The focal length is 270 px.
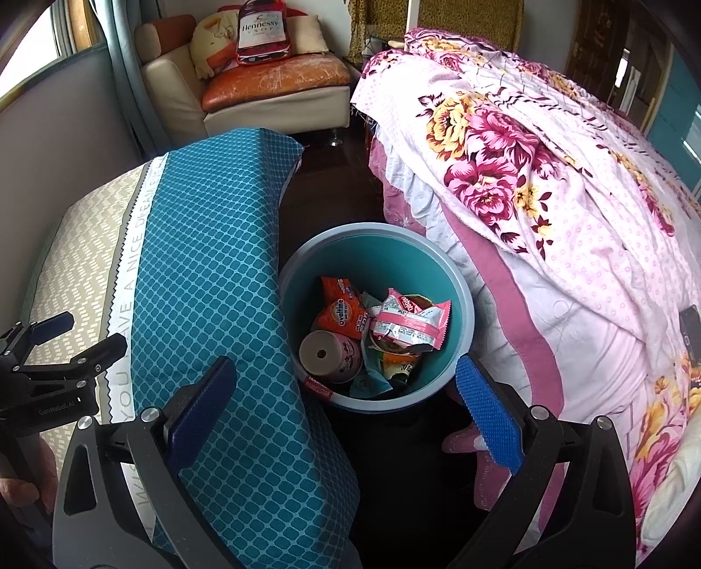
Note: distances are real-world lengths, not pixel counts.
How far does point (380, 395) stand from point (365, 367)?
0.150ft

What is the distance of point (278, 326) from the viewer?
0.751 feet

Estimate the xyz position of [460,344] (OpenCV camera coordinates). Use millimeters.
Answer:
(127, 69, 276)

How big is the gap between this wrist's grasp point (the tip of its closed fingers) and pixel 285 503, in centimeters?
14.3

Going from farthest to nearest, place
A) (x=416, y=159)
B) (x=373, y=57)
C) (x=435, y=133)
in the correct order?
(x=373, y=57), (x=416, y=159), (x=435, y=133)

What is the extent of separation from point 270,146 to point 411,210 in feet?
1.08

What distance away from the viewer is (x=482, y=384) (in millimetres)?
86

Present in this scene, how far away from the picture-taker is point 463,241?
388 mm

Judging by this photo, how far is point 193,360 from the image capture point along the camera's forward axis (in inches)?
8.24

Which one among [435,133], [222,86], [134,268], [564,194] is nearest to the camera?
[564,194]

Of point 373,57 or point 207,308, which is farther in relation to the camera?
point 373,57

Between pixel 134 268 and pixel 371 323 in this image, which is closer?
pixel 134 268

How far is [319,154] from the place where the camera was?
1243 millimetres

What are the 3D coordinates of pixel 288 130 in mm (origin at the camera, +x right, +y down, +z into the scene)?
(-255, -671, 1036)

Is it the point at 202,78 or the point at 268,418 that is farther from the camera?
the point at 202,78

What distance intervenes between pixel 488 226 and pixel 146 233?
44.7 centimetres

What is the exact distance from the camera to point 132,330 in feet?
0.73

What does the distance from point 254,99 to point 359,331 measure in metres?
1.03

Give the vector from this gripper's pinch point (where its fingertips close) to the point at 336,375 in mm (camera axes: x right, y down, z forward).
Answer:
(-13, 72, 173)

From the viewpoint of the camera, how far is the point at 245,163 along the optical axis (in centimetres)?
35.3

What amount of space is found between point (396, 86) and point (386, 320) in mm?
480

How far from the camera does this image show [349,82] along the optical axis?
36.04 inches

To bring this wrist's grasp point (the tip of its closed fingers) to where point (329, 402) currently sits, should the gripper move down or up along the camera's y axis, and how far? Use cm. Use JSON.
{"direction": "down", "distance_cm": 8.0}

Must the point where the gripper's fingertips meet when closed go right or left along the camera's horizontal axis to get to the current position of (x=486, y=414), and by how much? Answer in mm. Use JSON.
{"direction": "right", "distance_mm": 49}

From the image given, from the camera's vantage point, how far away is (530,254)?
23.9cm

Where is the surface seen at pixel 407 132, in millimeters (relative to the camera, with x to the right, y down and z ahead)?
(112, -277, 433)

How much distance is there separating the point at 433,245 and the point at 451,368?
16.1cm
